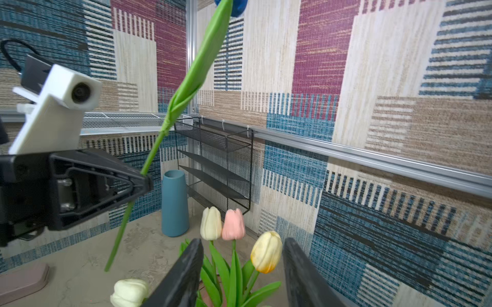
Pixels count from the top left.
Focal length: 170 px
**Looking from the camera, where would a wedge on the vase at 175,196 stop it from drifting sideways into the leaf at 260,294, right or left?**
right

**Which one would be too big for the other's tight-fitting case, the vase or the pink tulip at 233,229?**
the vase

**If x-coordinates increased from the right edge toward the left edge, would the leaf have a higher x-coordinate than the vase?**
no

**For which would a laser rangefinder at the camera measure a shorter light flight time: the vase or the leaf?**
the leaf

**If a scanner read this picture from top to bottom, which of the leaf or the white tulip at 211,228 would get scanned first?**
the white tulip

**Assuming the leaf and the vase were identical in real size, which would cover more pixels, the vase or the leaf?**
the leaf

